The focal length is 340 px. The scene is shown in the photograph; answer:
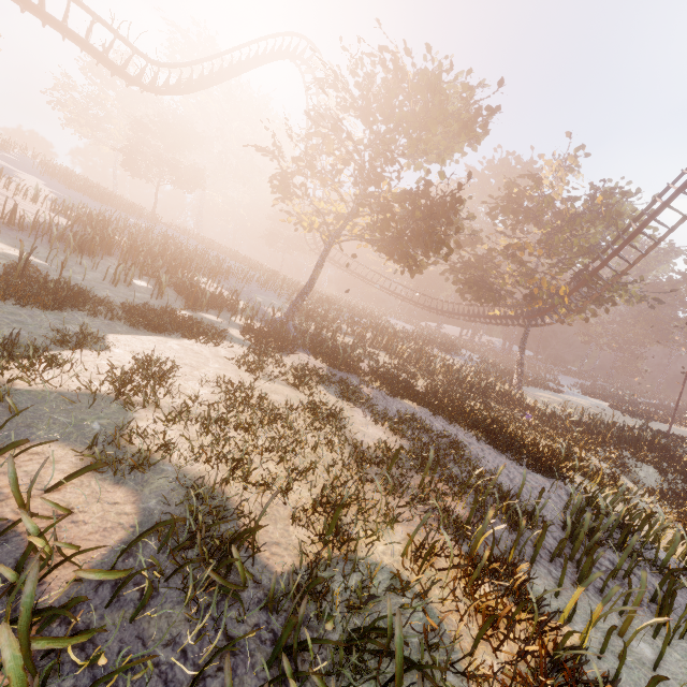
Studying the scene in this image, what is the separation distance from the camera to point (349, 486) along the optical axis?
251 inches

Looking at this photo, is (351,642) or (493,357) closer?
(351,642)

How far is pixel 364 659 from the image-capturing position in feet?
11.2

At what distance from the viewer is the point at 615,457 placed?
708 inches

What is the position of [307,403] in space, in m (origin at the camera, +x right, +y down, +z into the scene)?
(-0.99, 1.64, 9.44)

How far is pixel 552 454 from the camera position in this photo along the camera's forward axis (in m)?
14.1

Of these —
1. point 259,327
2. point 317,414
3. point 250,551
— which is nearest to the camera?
point 250,551

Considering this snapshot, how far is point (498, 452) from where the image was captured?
12.1 metres

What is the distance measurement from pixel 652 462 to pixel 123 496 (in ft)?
79.9

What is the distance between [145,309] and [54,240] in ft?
19.4

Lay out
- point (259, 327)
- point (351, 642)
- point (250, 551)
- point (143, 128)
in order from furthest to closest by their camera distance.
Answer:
point (143, 128), point (259, 327), point (250, 551), point (351, 642)

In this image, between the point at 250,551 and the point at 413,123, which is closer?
the point at 250,551

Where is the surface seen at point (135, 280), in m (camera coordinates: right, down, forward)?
(-9.02, -2.73, 14.91)

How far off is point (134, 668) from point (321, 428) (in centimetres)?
584

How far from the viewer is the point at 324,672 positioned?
10.4 feet

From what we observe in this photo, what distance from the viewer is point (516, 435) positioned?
15.9 metres

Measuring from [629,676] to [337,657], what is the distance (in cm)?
412

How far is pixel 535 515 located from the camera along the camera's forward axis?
24.8 ft

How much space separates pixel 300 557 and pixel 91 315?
30.8ft

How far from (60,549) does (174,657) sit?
1.53 m

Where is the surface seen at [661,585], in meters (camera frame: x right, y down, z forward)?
(5.79, 4.41, 6.25)

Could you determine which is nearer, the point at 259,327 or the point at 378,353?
the point at 259,327

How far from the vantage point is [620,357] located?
75062 millimetres
